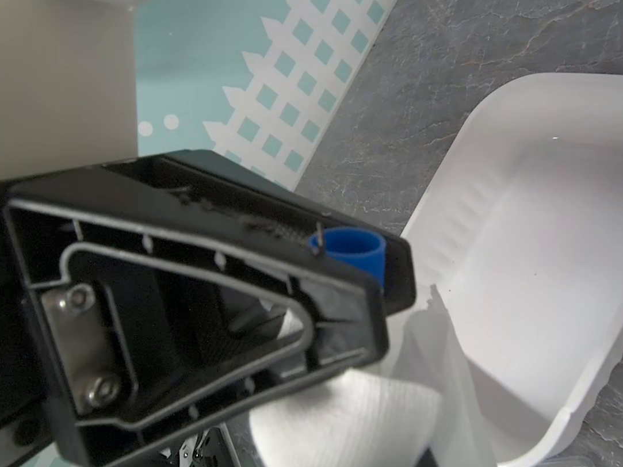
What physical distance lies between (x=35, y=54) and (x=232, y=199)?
0.06 meters

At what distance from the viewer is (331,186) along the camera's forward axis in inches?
22.04

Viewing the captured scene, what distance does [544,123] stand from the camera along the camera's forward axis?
0.30 metres

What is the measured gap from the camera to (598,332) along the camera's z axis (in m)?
0.24

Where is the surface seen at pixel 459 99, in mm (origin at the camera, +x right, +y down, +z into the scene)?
(172, -144, 423)

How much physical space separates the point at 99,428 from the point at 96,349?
1.7 cm

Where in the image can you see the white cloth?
(339, 447)

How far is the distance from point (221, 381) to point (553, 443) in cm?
19.3

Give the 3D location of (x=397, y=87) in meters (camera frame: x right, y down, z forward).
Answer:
(0.124, -0.194, 0.527)

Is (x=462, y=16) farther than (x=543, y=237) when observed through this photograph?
Yes

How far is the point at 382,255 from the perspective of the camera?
8.0 centimetres

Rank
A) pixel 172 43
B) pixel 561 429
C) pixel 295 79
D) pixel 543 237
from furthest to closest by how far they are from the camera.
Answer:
1. pixel 295 79
2. pixel 172 43
3. pixel 543 237
4. pixel 561 429

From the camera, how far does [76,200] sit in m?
0.08

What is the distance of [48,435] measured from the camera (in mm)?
105

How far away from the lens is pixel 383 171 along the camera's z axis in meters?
0.48

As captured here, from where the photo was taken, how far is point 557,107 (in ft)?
0.92

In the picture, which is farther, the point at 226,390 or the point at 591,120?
the point at 591,120

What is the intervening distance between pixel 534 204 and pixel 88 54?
319mm
